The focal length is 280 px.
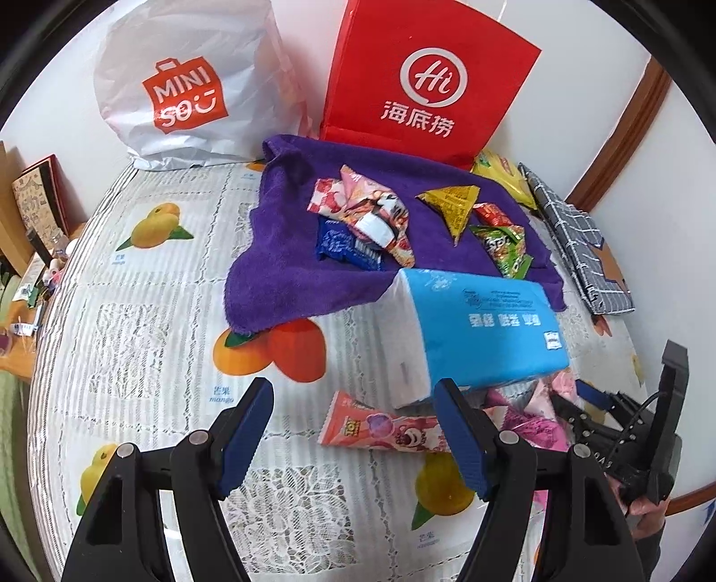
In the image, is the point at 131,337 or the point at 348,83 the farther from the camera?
the point at 348,83

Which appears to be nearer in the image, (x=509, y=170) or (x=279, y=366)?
(x=279, y=366)

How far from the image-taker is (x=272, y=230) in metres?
0.20

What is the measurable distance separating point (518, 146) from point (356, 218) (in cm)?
50.2

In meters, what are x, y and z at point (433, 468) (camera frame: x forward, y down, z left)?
(0.168, 0.112, -0.057)

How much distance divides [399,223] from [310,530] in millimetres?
233

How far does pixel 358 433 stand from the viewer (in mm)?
161

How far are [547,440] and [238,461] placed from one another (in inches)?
7.34

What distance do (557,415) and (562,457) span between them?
0.652 ft

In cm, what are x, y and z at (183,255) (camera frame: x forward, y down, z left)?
(20.6, -4.9, 15.0)

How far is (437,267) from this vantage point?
0.26m

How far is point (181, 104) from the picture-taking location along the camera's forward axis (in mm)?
187

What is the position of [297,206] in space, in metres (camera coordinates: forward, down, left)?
(0.244, -0.099, 0.053)

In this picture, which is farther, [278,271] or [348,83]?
[348,83]

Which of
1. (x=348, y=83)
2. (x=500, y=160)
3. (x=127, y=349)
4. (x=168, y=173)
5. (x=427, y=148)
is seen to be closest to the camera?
(x=127, y=349)

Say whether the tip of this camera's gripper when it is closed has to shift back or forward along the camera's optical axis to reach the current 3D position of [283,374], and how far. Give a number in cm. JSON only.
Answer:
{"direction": "forward", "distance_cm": 5.0}

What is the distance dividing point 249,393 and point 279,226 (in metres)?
0.14

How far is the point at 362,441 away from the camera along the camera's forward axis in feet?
0.52

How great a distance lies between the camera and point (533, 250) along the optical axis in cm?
30.0

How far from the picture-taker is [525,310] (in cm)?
18.6

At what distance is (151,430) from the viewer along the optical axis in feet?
0.44

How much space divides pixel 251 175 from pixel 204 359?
0.715 ft

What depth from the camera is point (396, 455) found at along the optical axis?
0.17m

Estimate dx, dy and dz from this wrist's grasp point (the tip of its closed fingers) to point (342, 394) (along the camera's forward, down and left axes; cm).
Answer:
(5.2, 2.2, 0.7)

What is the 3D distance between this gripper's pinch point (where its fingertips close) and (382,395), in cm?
6.9

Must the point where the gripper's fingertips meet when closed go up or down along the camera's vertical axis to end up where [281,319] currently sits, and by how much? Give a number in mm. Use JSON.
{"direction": "up", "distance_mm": 29}

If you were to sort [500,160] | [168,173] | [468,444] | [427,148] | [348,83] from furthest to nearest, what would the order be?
1. [500,160]
2. [427,148]
3. [168,173]
4. [348,83]
5. [468,444]
